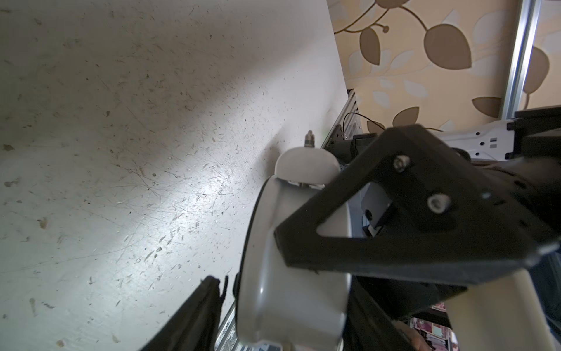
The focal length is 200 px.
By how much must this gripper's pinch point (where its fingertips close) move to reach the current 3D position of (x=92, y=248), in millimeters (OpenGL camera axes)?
(-165, -10, -77)

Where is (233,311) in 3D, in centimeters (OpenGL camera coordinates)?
(-6.9, -18.9, -28.8)

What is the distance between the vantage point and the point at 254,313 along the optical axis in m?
0.07

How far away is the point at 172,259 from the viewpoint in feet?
0.74

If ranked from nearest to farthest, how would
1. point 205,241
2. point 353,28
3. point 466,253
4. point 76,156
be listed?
1. point 466,253
2. point 76,156
3. point 205,241
4. point 353,28

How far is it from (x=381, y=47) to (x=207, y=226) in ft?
2.31

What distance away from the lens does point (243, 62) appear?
308 millimetres

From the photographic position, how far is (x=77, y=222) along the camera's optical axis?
0.540ft

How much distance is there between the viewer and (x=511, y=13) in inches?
18.07

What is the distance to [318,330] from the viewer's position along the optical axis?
0.252 ft

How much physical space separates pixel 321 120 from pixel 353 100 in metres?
0.29

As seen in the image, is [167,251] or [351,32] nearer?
[167,251]

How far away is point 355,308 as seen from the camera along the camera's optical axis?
7.2 centimetres

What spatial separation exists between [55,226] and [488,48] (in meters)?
0.88

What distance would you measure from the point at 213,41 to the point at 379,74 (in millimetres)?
606

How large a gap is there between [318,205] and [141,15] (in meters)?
0.26

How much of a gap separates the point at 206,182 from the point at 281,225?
0.664 feet

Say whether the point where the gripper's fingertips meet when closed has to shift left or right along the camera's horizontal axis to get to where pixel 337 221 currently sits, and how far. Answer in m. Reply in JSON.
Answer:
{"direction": "right", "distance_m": 0.025}

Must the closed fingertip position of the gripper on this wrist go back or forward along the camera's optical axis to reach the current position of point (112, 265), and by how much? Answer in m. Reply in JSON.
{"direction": "forward", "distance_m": 0.087}

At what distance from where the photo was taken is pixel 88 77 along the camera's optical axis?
0.557 ft

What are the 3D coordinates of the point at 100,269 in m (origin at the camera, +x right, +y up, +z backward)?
(-0.162, -0.080, -0.176)

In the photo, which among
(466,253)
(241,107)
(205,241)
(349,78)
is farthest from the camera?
(349,78)

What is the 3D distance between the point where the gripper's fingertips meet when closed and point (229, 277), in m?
0.23

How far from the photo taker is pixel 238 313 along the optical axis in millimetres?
77

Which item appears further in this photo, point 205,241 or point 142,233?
point 205,241

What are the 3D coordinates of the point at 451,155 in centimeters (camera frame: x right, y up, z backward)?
(6.7, 0.7, -7.6)
